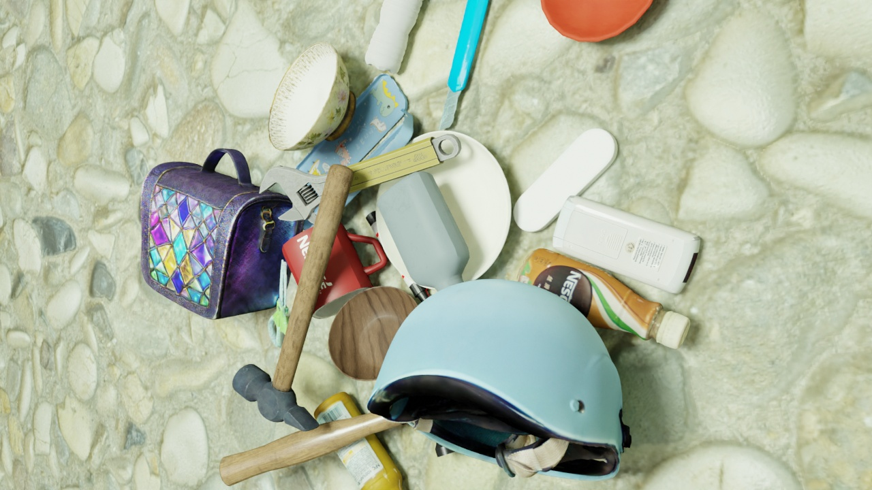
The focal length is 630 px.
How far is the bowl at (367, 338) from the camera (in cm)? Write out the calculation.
Edge pixels: (392, 286), (343, 373)
Real size across the line of sight ≈ 11.8 cm
Size in the image = √((392 - 343)² + (373 - 286)²) = 100 px
Depth = focal length · real size / size in the image = 630 · 11.8 / 100 = 74.3 cm
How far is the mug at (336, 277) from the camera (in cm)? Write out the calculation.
Edge pixels: (297, 283), (379, 241)
Real size across the line of sight ≈ 11.7 cm
Size in the image = √((379 - 297)² + (283 - 241)²) = 92 px
Depth = focal length · real size / size in the image = 630 · 11.7 / 92 = 80.1 cm
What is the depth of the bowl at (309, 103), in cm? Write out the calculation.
Edge pixels: (332, 46), (280, 150)
Real size across the line of sight ≈ 14.8 cm
Size in the image = √((332 - 280)² + (150 - 46)²) = 116 px
Depth = focal length · real size / size in the image = 630 · 14.8 / 116 = 80.4 cm
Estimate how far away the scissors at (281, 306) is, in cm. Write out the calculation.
Edge pixels: (287, 265), (271, 341)
Real size across the line of sight ≈ 10.7 cm
Size in the image = √((287 - 271)² + (341 - 265)²) = 78 px
Depth = focal length · real size / size in the image = 630 · 10.7 / 78 = 86.4 cm
